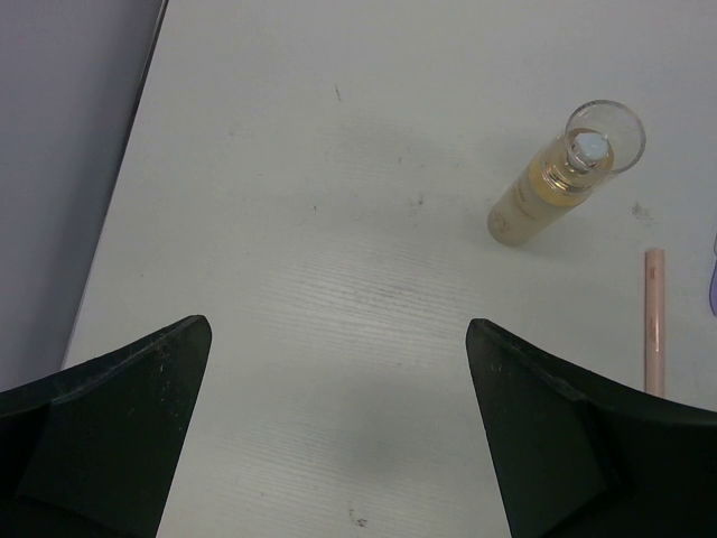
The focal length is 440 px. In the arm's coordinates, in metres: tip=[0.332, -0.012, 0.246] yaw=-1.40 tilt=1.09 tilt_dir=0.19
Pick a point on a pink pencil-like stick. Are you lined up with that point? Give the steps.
Pink pencil-like stick: at (655, 254)
Spot straight below the gripper: (357, 350)
Error right in the image ≈ 0.255 m
Error up in the image ≈ 0.081 m
Image right, in the arm's axes = (cos(yaw), sin(yaw)) = (cos(-1.40), sin(-1.40)) = (0.170, -0.985)
Image up, in the arm's axes = (-sin(yaw), cos(yaw)) = (0.985, 0.170)
Move = error right × image right + error up × image up = 0.255 × (0.170, -0.985) + 0.081 × (0.985, 0.170) = (0.123, -0.237) m
Goal = tip + move = (0.332, -0.012) + (0.123, -0.237) = (0.455, -0.249) m
Length of the move = √(0.123² + (-0.237)²) = 0.267 m
Lined up (within 0.02 m)? 0.267 ≥ 0.02, so no
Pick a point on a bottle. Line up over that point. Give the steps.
Bottle: at (601, 142)
Spot straight below the gripper: (357, 350)
Error right in the image ≈ 0.133 m
Error up in the image ≈ 0.103 m
Image right, in the arm's axes = (cos(yaw), sin(yaw)) = (cos(-1.40), sin(-1.40)) = (0.170, -0.985)
Image up, in the arm's axes = (-sin(yaw), cos(yaw)) = (0.985, 0.170)
Move = error right × image right + error up × image up = 0.133 × (0.170, -0.985) + 0.103 × (0.985, 0.170) = (0.124, -0.113) m
Goal = tip + move = (0.332, -0.012) + (0.124, -0.113) = (0.456, -0.125) m
Length of the move = √(0.124² + (-0.113)²) = 0.168 m
Lined up already (within 0.02 m)? 0.168 ≥ 0.02, so no
